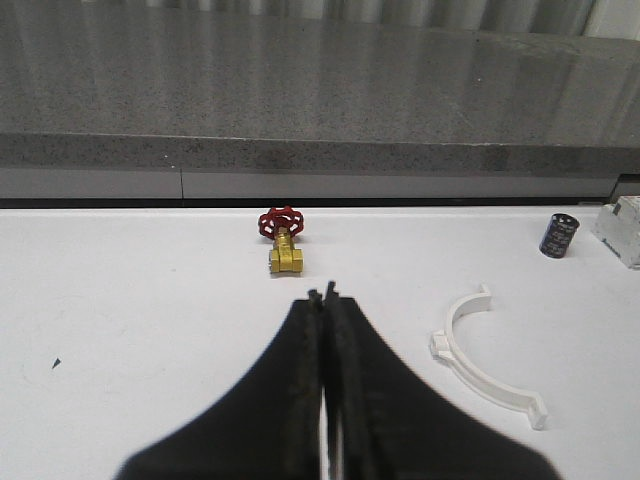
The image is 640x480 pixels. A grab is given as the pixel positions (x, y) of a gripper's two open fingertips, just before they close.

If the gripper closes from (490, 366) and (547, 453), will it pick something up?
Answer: Yes

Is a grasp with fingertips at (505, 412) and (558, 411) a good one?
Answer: No

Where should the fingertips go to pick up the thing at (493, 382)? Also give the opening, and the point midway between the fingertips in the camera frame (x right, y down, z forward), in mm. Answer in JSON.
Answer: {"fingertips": [[420, 345], [464, 347]], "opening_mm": 41, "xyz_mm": [110, 117, 448]}

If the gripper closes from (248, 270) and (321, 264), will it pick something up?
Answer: Yes

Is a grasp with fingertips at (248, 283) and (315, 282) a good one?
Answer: No

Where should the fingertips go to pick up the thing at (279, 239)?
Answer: [[264, 245], [302, 245]]

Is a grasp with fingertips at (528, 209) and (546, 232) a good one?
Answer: No

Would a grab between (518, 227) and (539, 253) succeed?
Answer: No

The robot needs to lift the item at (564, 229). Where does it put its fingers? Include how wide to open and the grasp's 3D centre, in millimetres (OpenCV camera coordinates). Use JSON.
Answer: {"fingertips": [[534, 232], [579, 248]], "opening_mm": 51, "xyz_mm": [279, 27, 584]}

